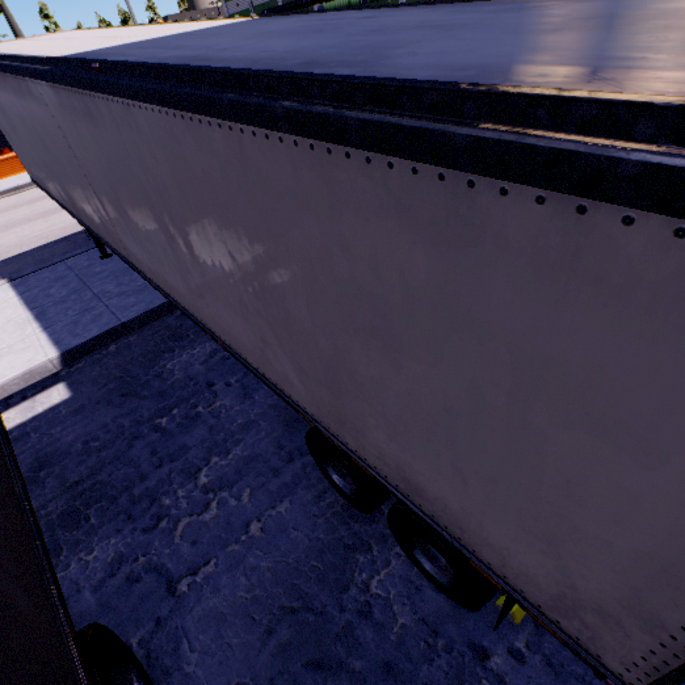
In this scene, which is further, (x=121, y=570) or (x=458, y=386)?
(x=121, y=570)

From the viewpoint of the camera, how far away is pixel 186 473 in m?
5.36

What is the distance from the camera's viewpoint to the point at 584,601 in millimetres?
2036

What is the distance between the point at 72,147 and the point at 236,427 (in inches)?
165

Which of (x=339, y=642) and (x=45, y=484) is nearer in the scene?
(x=339, y=642)

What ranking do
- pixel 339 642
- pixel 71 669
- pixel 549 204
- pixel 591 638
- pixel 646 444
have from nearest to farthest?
pixel 549 204, pixel 646 444, pixel 591 638, pixel 71 669, pixel 339 642

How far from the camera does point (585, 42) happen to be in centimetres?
164

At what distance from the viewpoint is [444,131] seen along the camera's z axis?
4.39 ft

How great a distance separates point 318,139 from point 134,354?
6.87 meters

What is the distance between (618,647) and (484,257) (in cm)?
215

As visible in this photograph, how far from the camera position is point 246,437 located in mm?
5667

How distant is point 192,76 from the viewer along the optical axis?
8.16 ft

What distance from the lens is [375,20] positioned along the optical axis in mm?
3418

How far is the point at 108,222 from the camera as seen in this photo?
665 centimetres

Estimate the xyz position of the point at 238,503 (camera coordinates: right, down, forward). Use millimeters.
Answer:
(-1218, 1908, 4887)

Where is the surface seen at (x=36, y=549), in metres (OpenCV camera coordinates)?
(-2.38, 1.62, 3.27)

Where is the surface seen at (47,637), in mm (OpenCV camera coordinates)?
(-1825, 1838, 2575)

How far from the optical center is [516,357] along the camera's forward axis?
1581 millimetres

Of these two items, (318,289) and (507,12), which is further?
(507,12)

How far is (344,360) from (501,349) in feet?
4.26

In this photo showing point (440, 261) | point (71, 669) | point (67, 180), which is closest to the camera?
point (440, 261)

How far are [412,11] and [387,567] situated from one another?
5.00 meters

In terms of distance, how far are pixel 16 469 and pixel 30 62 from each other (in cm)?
458
